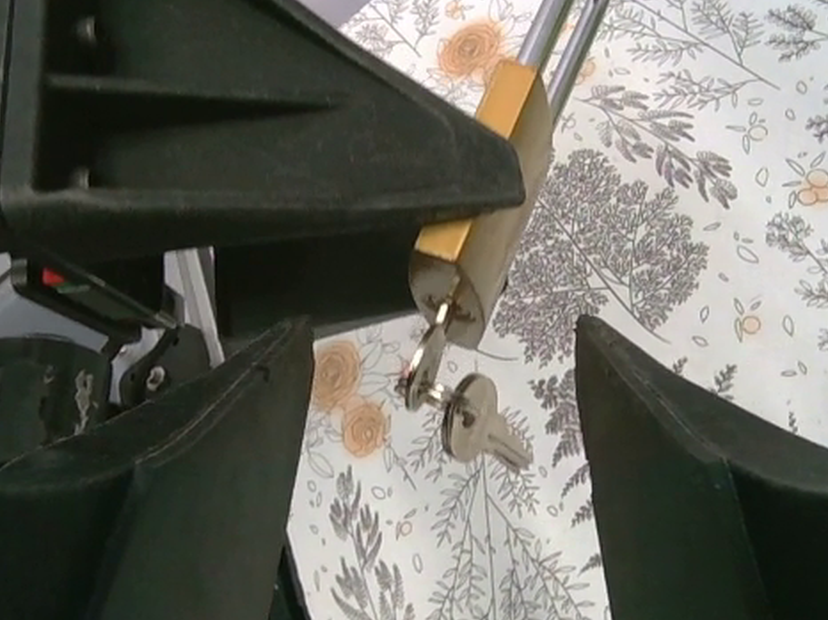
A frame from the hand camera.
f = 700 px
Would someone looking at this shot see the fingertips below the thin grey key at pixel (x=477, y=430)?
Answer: No
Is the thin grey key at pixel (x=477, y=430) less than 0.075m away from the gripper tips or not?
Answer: Yes
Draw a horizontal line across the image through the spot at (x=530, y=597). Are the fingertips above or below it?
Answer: Above
